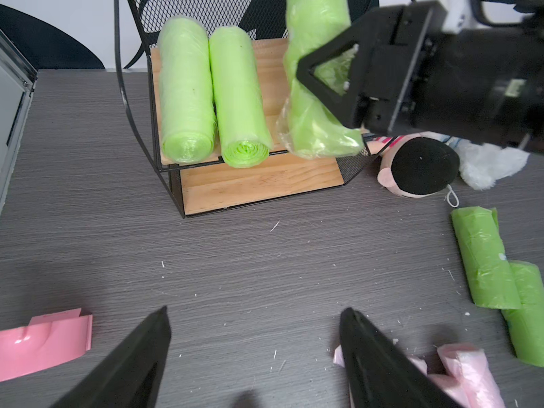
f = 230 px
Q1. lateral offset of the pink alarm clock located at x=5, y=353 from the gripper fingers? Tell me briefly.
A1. 22.3 centimetres left.

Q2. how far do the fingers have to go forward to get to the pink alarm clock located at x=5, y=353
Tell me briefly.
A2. About 6.3 centimetres along the axis.

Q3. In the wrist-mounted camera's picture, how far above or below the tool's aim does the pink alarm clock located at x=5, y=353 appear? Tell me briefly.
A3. I'd say 12.5 centimetres down.

